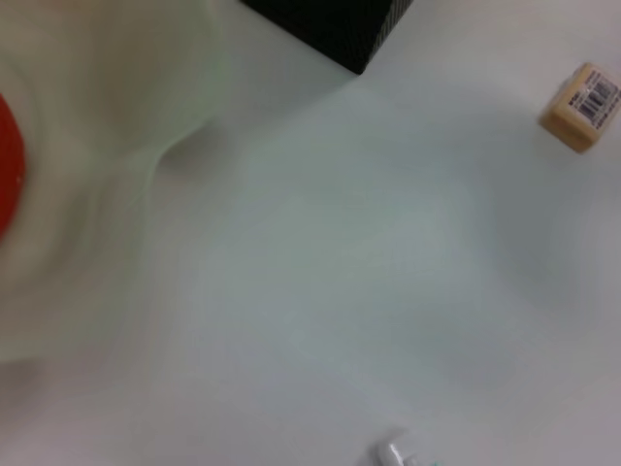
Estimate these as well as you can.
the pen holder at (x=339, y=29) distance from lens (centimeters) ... 22.7
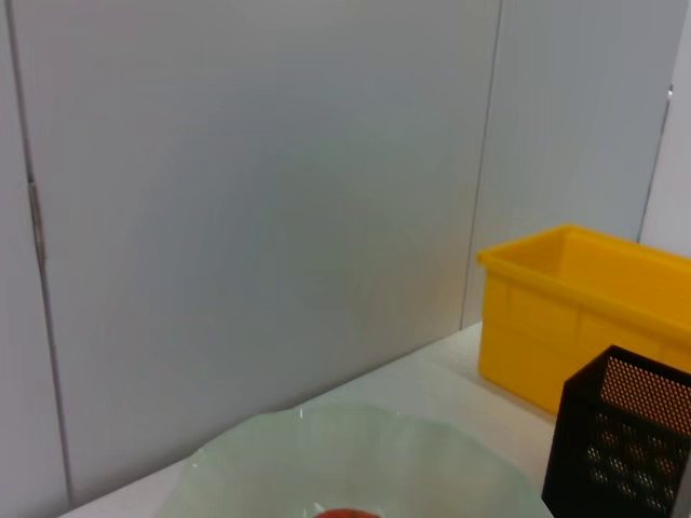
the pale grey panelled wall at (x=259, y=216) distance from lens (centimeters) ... 46.3
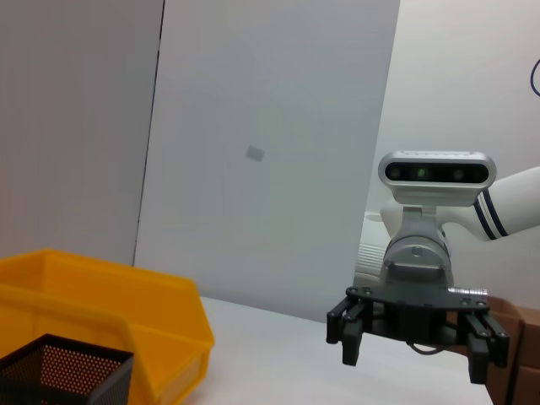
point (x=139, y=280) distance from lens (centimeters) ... 56.2
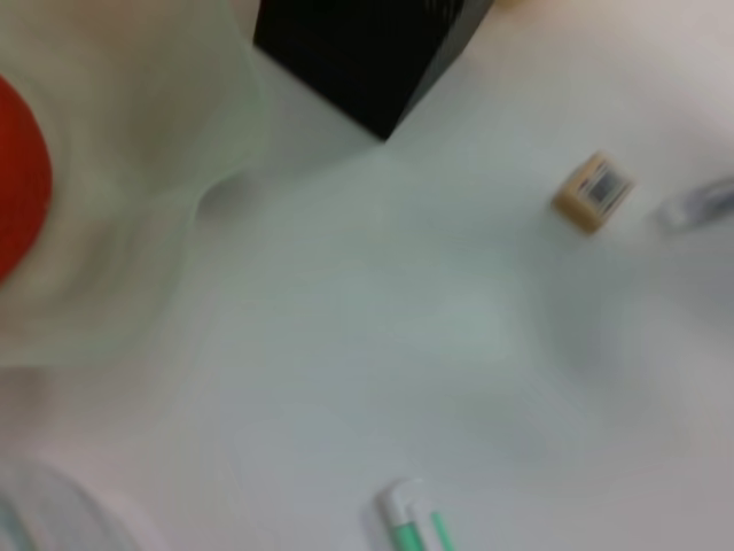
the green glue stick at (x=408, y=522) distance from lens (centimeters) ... 23.2
